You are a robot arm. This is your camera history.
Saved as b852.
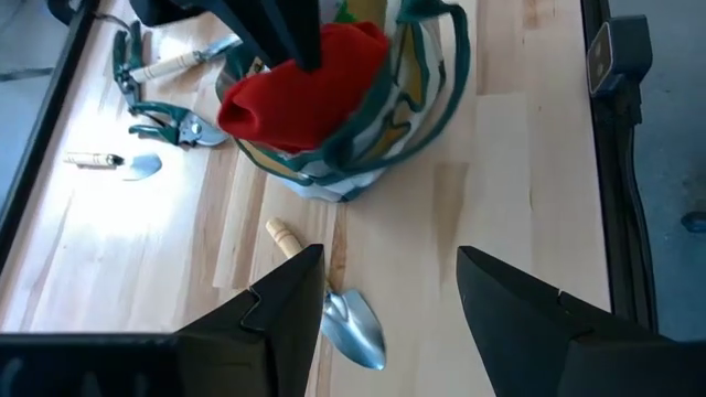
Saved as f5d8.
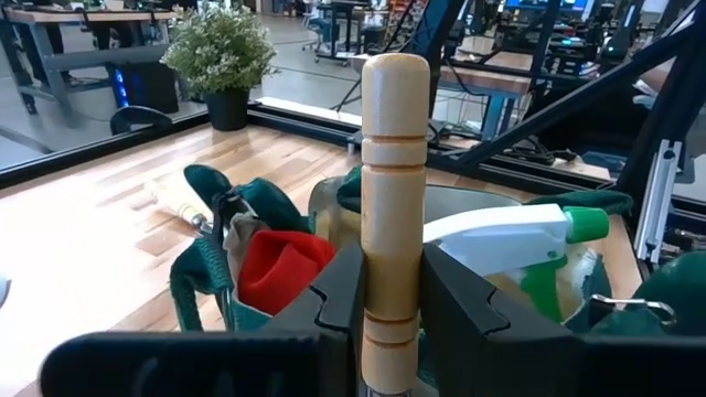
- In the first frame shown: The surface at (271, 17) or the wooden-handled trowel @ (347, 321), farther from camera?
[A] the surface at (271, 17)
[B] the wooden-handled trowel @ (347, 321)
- B
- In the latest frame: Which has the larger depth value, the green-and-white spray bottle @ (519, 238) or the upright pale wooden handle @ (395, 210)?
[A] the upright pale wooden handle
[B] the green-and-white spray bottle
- B
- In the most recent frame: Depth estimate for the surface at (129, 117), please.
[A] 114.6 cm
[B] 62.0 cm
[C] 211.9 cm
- B
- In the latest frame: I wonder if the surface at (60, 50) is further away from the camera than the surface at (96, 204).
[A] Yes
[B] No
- A
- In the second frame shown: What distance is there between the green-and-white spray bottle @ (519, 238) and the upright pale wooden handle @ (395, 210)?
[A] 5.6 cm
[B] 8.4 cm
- B
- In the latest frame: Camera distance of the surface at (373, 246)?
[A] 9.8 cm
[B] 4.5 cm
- A
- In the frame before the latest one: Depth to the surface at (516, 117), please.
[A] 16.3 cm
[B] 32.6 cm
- B
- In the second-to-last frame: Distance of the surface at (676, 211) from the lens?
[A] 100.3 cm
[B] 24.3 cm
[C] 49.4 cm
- A
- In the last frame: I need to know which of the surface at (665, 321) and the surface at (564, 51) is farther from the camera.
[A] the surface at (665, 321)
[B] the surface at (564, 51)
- B
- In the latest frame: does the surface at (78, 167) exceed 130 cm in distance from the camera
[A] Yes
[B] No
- B
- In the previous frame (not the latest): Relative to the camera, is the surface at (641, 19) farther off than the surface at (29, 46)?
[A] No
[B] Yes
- A
